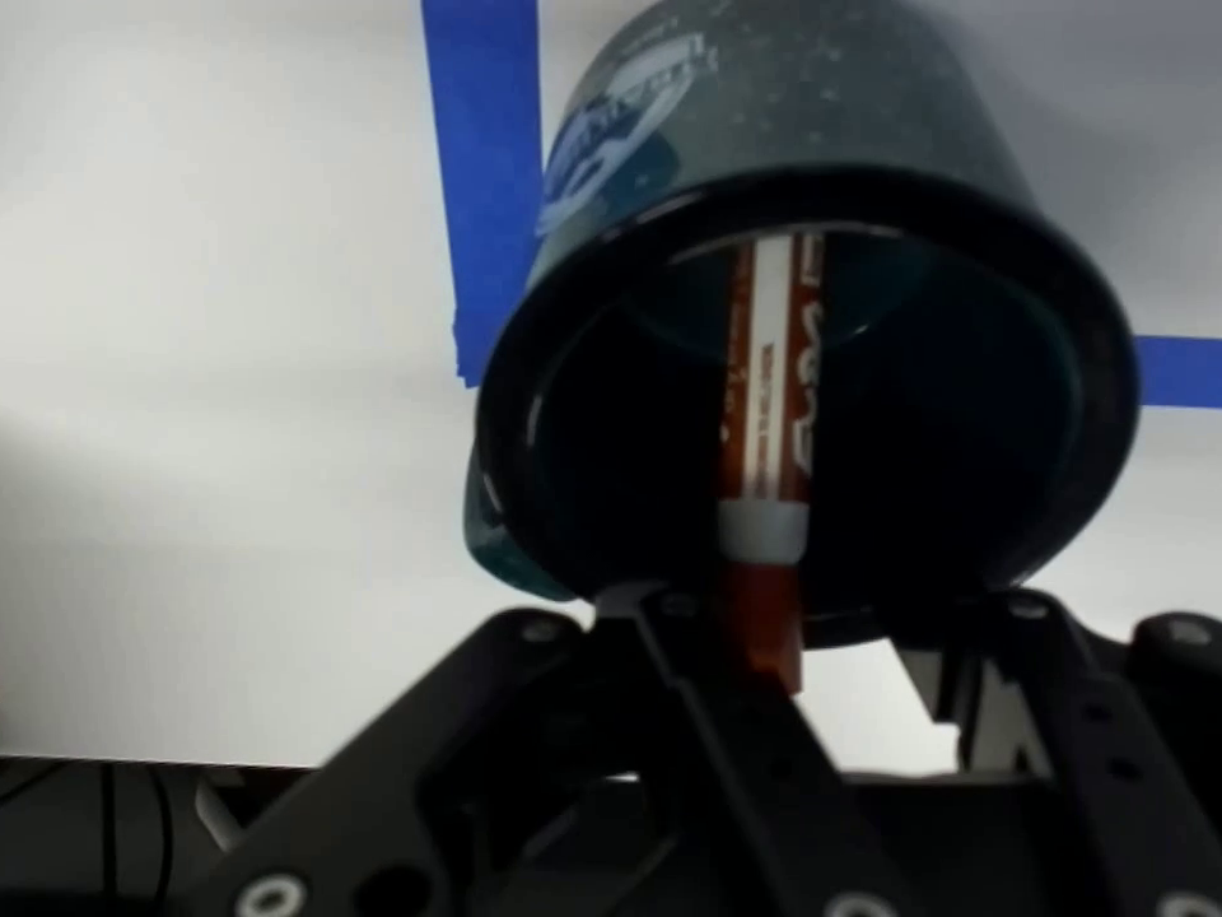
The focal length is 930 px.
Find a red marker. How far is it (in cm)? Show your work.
Pixel: (765, 440)
Opposite edges: (721, 458), (812, 463)
Span in pixels = sqrt((812 - 721)**2 + (463 - 458)**2) = 91 px
Actual span ~ 1.6 cm
Depth = focal length * actual span / span in pixels = 930 * 1.6 / 91 = 16.4 cm
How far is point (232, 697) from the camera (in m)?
0.388
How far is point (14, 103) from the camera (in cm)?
20.9
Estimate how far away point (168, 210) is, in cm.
22.6
